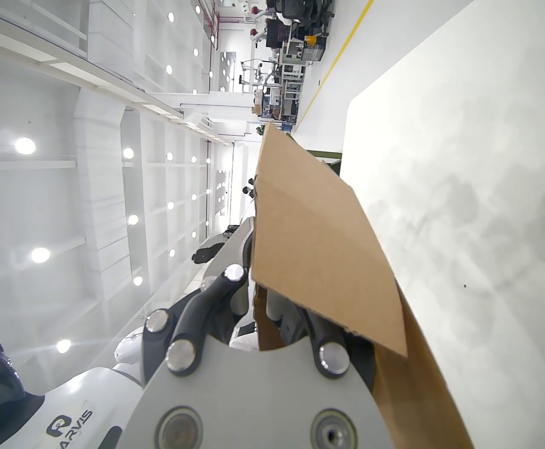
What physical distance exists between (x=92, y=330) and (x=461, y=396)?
5.122m

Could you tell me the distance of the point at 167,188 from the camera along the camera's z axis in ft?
16.713

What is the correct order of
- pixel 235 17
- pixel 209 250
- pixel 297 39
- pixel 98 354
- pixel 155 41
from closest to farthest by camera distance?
1. pixel 209 250
2. pixel 297 39
3. pixel 98 354
4. pixel 155 41
5. pixel 235 17

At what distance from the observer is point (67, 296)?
3212 mm

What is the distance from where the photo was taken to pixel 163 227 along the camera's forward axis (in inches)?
196.96

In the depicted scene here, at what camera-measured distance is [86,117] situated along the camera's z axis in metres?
3.159

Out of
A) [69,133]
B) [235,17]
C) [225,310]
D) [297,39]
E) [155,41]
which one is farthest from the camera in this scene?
[235,17]

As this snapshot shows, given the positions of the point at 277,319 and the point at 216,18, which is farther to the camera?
the point at 216,18

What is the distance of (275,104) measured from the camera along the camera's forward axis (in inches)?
168.89

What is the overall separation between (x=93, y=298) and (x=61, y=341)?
2.693 feet

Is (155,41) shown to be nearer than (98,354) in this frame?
No

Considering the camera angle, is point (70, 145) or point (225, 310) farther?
point (70, 145)

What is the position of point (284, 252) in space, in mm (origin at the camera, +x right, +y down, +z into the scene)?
(4, 13, 75)

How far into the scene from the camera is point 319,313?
2.63 inches

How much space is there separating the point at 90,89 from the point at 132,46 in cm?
132.0

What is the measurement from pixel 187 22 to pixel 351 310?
7364 millimetres

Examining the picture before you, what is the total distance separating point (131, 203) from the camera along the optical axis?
14.068 ft

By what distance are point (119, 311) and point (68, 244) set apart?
164.4cm

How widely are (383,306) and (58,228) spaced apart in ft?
15.377

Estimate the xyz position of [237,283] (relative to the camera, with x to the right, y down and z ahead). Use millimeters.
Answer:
(-14, 27, 82)

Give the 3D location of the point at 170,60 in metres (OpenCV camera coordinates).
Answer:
(-2.436, -3.717, 4.587)

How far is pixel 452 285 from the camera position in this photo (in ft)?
0.754

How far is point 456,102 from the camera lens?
0.766 ft
